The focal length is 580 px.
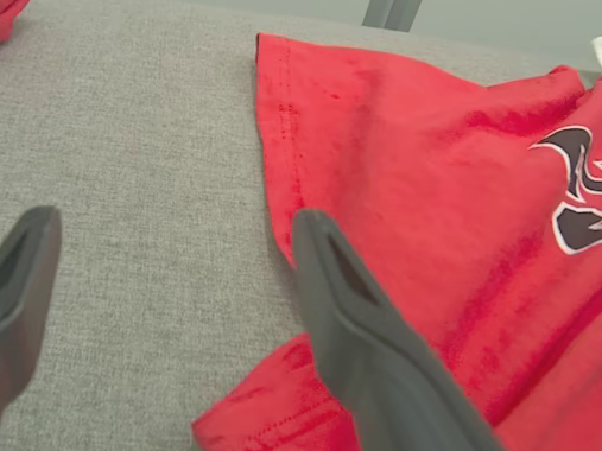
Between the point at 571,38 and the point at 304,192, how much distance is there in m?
0.75

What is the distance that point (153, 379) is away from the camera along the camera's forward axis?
0.18 m

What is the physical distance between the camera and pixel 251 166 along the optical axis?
272mm

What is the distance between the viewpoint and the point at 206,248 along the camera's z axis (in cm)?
22.8

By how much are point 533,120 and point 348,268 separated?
264 millimetres

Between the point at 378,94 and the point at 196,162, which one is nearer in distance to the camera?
the point at 196,162

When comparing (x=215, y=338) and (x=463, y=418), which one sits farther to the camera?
(x=215, y=338)

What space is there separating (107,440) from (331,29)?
0.36 meters

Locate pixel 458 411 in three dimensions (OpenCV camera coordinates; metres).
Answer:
(0.018, 0.021, 0.074)

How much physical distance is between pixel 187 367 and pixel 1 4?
22.9cm

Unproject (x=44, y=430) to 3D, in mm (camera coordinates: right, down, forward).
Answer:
(-74, 61, 162)

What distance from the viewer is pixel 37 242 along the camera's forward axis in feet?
0.28

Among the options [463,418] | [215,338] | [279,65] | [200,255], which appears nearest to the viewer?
[463,418]

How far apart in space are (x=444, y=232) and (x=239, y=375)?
8.8 cm

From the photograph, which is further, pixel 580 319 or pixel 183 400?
pixel 580 319

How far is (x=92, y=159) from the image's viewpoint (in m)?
0.25

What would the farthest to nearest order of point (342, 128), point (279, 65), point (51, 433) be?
point (279, 65) > point (342, 128) > point (51, 433)

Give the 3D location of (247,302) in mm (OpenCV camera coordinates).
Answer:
(-19, 28, 215)

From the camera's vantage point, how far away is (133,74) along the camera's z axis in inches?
12.26

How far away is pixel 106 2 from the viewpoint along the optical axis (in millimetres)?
390

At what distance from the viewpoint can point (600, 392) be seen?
212 millimetres

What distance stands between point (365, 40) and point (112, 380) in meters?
0.34

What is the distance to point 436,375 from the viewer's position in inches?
3.09
